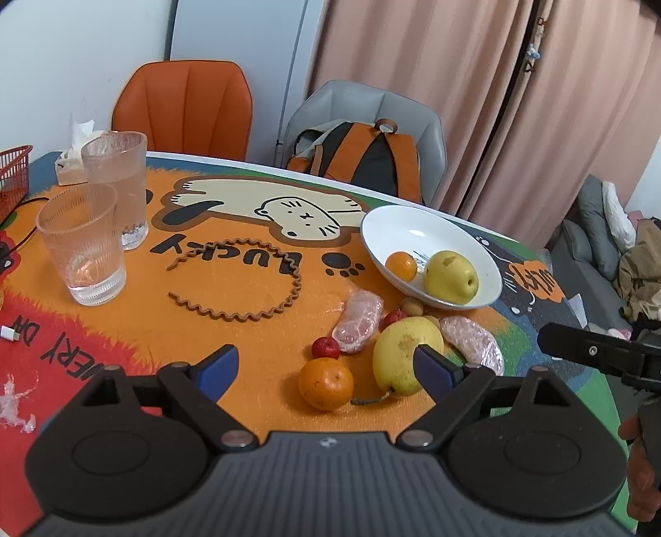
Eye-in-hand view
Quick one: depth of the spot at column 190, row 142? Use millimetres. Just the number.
922

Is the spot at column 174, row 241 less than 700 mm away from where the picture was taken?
yes

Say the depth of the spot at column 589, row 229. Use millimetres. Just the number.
1499

